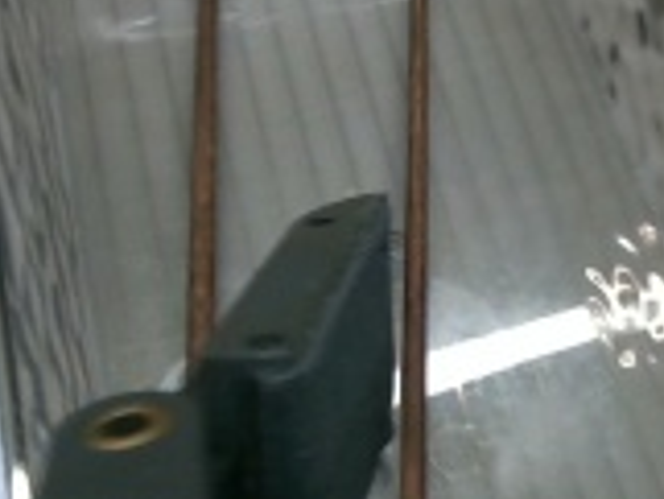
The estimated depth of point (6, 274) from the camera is 16 cm.
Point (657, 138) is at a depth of 23 cm.
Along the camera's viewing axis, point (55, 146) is 24 cm out.
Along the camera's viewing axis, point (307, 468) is 7 cm out.
